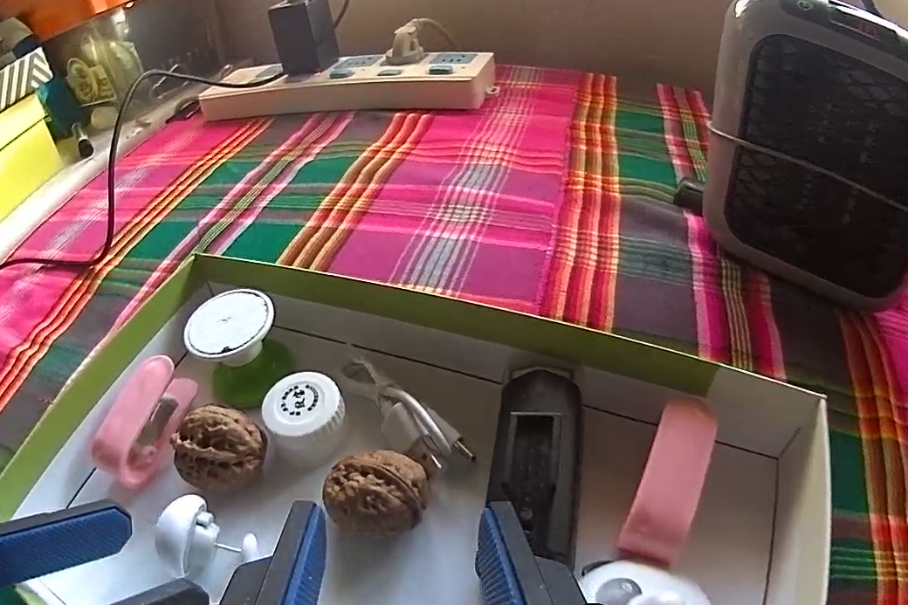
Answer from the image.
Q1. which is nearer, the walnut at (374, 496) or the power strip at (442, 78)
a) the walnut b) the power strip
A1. a)

